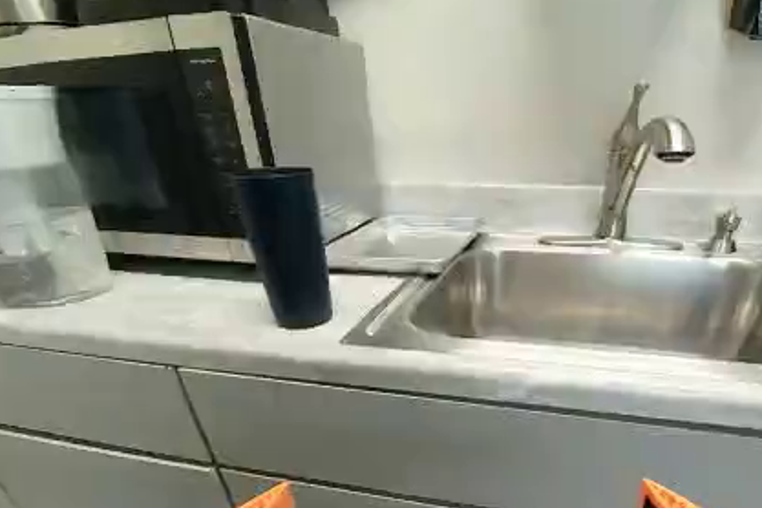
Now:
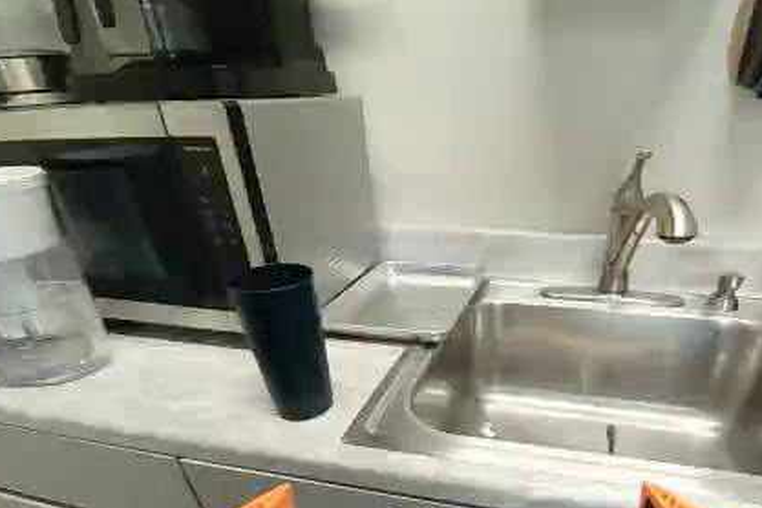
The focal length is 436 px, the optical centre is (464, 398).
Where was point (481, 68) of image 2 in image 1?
[480, 17]
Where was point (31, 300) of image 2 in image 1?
[34, 215]
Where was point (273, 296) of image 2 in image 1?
[274, 184]
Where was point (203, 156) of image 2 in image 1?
[208, 68]
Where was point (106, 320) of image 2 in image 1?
[108, 253]
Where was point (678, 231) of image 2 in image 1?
[676, 146]
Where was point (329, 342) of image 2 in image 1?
[329, 267]
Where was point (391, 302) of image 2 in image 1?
[391, 249]
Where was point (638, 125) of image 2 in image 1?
[633, 67]
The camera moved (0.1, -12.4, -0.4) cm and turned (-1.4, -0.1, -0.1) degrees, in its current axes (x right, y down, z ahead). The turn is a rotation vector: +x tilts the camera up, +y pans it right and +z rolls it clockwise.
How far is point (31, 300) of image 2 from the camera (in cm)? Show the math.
Match in image 1: (34, 215)
Lens distortion: too large to triangulate
Depth ~ 55.0 cm
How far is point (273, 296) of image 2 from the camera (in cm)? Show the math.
Match in image 1: (274, 184)
Lens distortion: small
With the camera's turn undone = (274, 184) rotated by (1.4, 0.1, 0.1) degrees = (273, 170)
Shift in y = 170 - 296 = -126 px
Pixels from centre = 170 - 398 = -228 px
Depth = (focal length * move down - pixels from centre * move ahead) / shift = (436 * (-12.4) - (-228) * (-0.4)) / (-126) = (-5406.4 - 91.2) / (-126) = -5497.6 / (-126) = 43.6 cm
